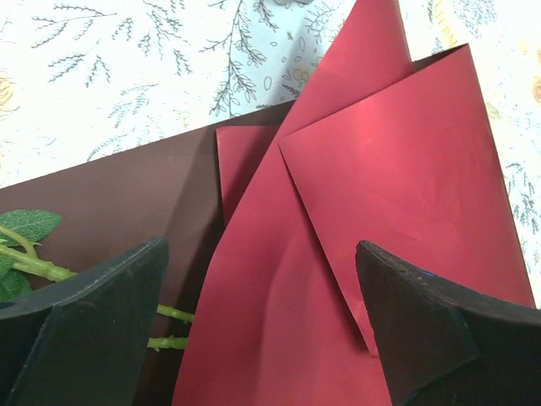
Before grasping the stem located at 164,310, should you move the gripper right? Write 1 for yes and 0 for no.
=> 0
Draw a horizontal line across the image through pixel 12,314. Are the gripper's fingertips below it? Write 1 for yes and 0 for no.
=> 0
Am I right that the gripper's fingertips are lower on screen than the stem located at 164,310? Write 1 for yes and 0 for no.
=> 0
